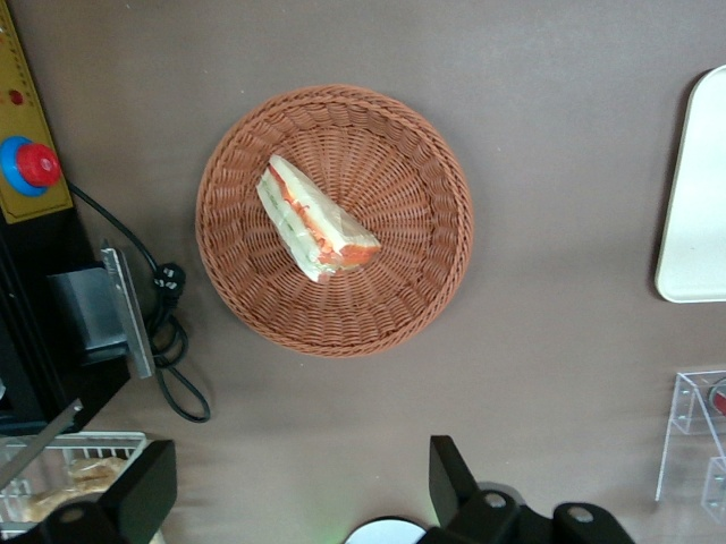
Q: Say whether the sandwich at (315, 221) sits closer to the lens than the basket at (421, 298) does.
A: Yes.
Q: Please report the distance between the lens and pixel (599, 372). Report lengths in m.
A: 0.571 m.
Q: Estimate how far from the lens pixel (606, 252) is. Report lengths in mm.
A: 523 mm.
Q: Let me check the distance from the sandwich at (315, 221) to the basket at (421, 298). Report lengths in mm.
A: 159 mm.
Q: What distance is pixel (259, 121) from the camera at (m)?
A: 0.443 m.
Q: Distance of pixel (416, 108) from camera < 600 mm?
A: Yes.
